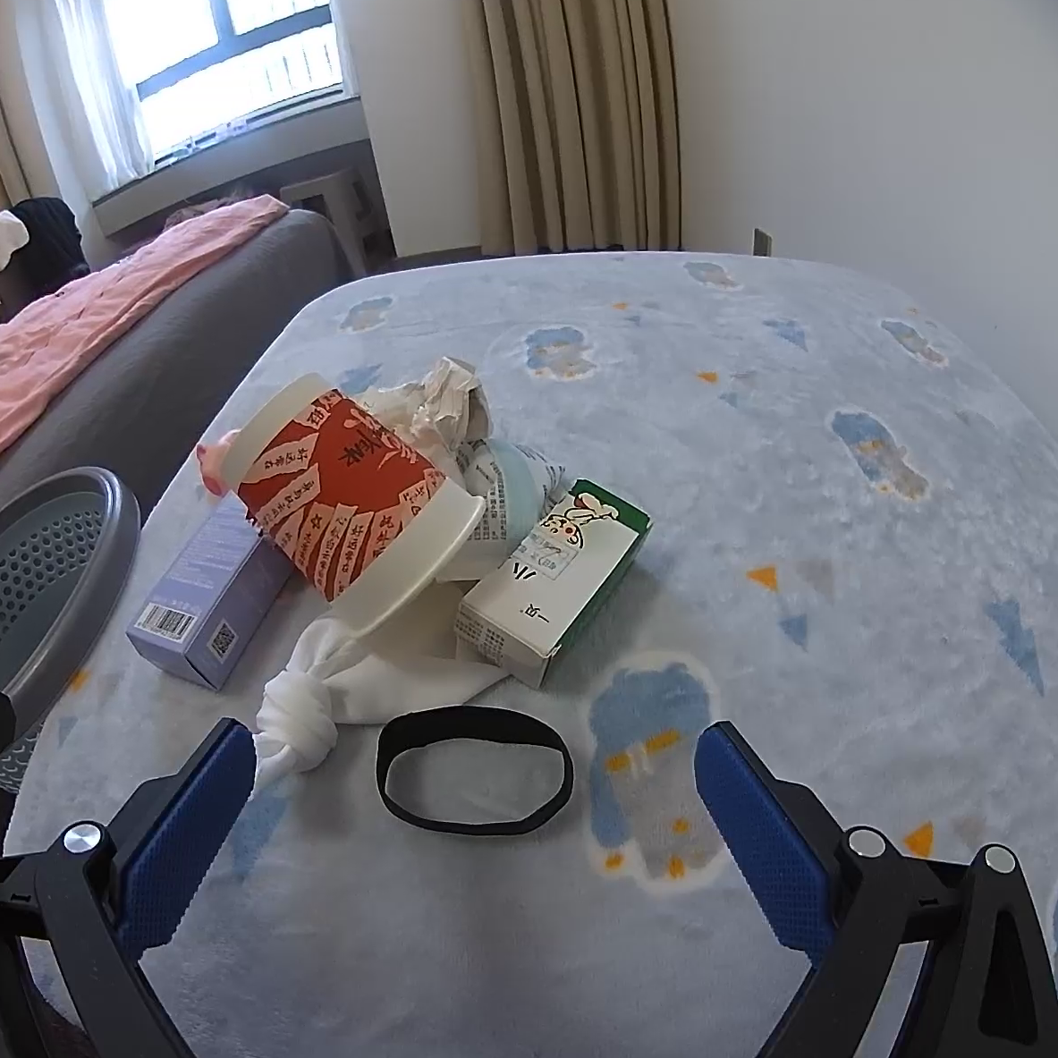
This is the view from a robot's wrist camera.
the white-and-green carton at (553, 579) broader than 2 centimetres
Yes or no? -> Yes
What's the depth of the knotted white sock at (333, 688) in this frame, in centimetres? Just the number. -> 19.3
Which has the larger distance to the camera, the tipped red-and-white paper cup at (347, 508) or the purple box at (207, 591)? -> purple box
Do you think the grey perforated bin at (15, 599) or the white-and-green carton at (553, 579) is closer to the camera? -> white-and-green carton
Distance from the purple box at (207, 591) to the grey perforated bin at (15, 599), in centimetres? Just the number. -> 34.7
